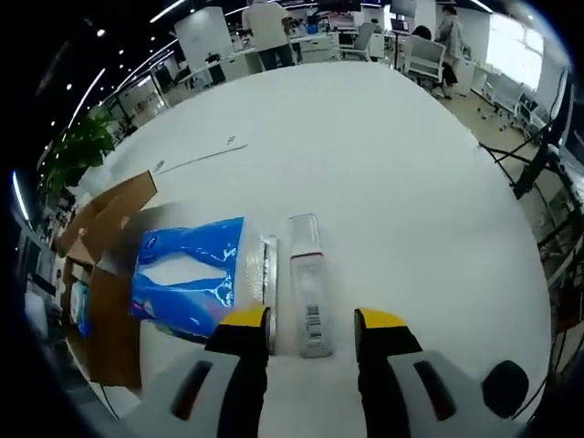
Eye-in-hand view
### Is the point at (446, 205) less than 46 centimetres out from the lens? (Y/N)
Y

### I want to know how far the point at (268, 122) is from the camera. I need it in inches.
12.8 inches

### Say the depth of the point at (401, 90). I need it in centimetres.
36.4 centimetres

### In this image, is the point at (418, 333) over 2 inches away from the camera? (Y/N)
Y

